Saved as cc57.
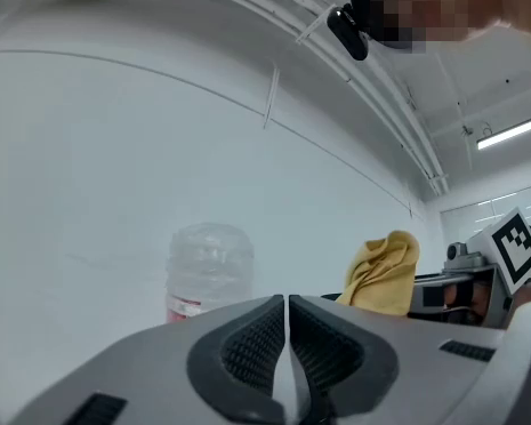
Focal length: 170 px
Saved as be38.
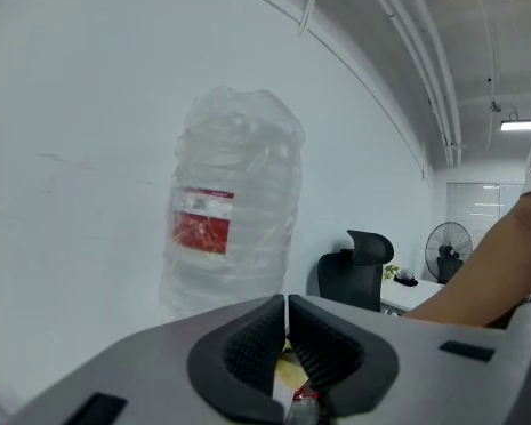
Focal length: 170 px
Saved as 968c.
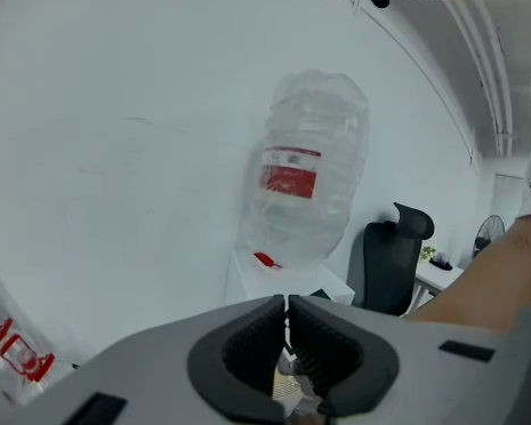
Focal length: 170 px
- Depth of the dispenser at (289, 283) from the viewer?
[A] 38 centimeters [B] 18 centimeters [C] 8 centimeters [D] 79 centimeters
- A
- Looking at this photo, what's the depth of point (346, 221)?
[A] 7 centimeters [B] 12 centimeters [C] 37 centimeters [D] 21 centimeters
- C
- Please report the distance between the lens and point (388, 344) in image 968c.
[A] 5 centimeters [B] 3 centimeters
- A
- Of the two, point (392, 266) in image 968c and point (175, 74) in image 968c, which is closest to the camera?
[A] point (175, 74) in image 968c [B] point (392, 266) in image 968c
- A
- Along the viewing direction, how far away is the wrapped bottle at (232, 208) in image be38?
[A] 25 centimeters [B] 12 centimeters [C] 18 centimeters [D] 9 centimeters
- A
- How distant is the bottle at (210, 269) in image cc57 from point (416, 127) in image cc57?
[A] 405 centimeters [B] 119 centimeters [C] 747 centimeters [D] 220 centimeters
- D
